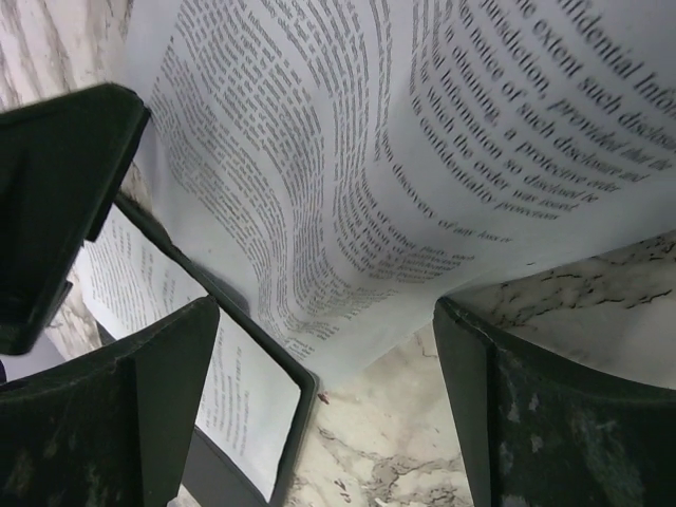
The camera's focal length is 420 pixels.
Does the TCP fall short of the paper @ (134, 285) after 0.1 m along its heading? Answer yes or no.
Yes

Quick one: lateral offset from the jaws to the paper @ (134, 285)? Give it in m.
0.163 m left

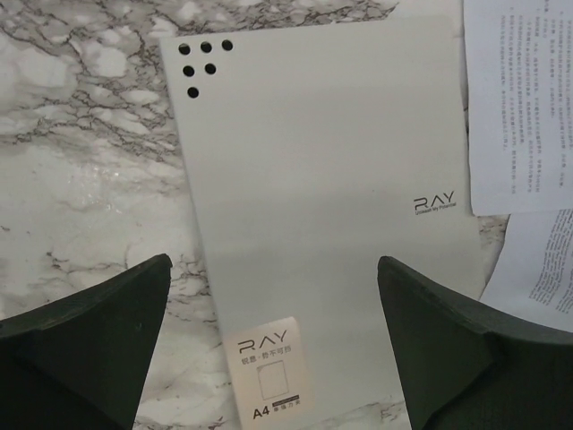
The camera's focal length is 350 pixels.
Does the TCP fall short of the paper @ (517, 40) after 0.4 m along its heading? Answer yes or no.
No

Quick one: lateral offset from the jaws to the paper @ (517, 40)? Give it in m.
0.208 m right

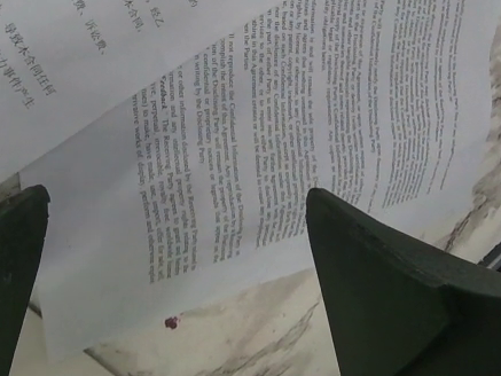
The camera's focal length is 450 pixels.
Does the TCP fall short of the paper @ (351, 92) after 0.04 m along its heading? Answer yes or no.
Yes

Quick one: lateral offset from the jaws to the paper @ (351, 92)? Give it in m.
0.091 m right

